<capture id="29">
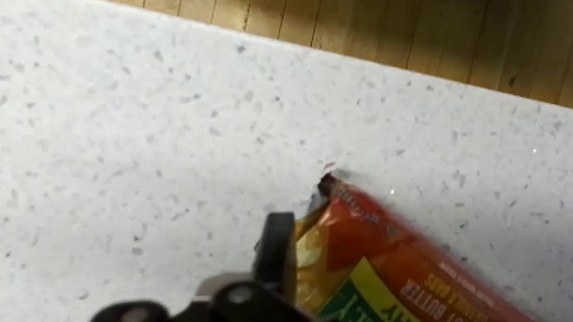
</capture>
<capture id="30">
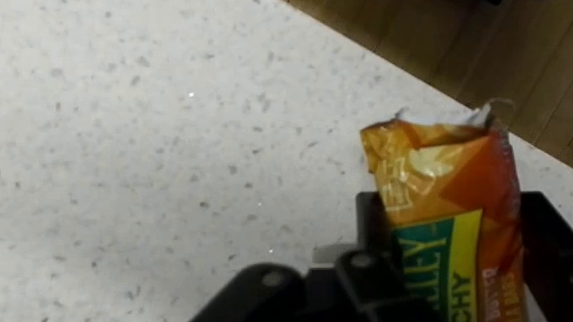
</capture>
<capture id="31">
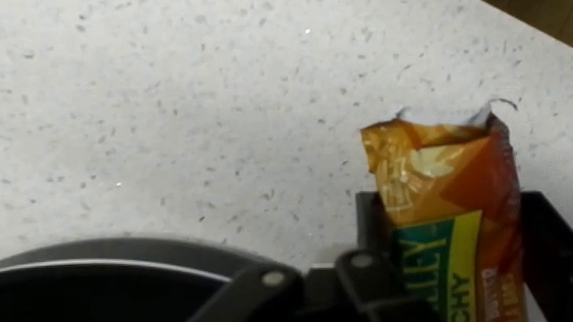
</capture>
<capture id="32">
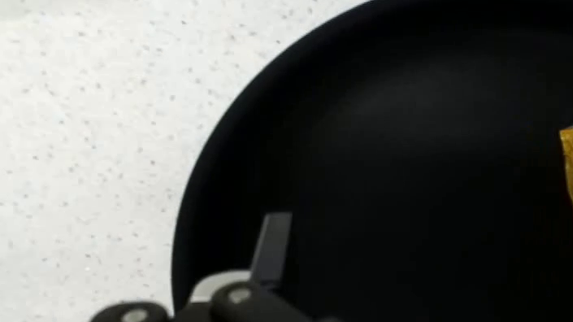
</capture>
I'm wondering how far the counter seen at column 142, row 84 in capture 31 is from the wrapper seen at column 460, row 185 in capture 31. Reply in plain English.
That's roughly 14.7 centimetres.
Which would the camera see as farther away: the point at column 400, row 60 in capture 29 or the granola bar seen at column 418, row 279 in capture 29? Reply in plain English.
It's the point at column 400, row 60 in capture 29.
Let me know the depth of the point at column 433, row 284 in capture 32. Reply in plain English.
31.4 centimetres, roughly.
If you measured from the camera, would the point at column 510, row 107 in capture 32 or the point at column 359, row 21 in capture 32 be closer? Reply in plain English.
The closer one is the point at column 359, row 21 in capture 32.
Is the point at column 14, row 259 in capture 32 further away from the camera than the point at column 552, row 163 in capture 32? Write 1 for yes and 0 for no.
1
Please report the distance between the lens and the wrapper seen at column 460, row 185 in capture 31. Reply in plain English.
Approximately 14.9 centimetres.
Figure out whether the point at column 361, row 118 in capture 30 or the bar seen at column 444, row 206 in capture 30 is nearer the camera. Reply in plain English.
The bar seen at column 444, row 206 in capture 30, it seems.
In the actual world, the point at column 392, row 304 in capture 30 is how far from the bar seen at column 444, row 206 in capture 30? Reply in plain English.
Estimated: 5.4 centimetres.
